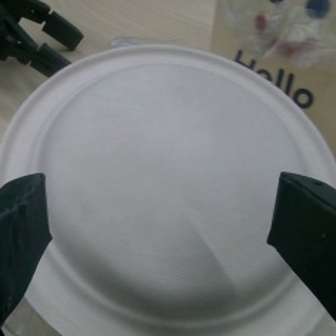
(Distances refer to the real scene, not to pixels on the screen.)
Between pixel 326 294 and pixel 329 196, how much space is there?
0.078 ft

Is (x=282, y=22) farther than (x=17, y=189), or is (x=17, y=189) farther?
(x=282, y=22)

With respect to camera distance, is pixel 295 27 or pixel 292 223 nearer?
pixel 292 223

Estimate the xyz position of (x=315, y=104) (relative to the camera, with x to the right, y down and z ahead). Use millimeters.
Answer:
(100, -43, 226)

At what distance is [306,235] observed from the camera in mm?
88

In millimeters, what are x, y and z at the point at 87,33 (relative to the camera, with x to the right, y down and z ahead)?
(-98, -164, 369)

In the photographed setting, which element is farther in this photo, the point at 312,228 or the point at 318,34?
the point at 318,34

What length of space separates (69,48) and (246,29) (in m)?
0.203

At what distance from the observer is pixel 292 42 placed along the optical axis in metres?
0.210

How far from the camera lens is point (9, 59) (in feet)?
1.059

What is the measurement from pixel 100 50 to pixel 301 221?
0.320m

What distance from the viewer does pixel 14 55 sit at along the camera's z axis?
0.813 ft

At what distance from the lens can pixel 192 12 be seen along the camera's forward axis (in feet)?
1.375

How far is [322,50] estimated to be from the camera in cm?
20.0

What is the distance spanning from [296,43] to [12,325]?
0.239m

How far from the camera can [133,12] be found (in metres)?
0.412

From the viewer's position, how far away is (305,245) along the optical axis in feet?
0.289
